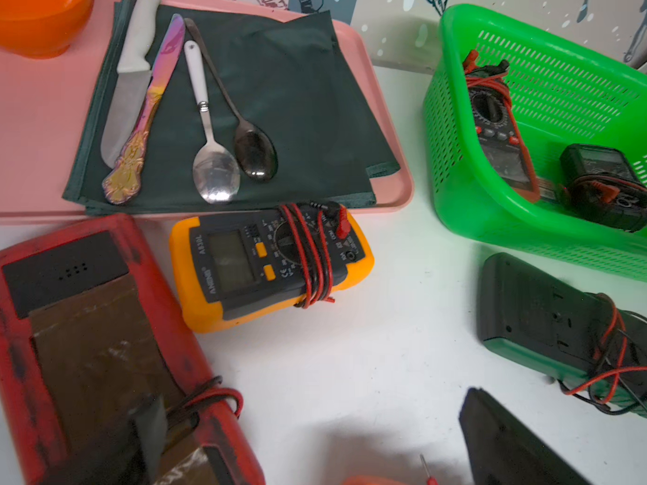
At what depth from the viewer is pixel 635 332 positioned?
30.1cm

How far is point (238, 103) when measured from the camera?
0.30 m

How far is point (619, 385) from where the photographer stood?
10.68 inches

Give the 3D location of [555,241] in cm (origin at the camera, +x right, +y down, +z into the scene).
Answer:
(21.0, -0.2, 29.2)

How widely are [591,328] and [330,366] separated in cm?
23.9

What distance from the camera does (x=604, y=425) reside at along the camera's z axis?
29.3 cm

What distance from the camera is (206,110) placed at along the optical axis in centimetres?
28.1

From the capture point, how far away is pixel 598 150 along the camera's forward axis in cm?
40.2

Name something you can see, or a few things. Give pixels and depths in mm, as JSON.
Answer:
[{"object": "face-down red multimeter", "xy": [90, 340], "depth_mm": 166}]

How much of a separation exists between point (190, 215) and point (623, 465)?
0.41 metres

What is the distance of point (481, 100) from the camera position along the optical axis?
33.8cm

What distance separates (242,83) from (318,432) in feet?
0.98

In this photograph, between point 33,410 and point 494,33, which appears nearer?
point 33,410

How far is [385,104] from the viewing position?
358mm

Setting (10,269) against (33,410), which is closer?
(33,410)

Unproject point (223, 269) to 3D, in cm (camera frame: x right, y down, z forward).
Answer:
(-6.3, 1.5, 19.7)

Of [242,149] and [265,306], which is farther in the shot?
[242,149]

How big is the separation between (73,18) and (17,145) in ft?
0.34
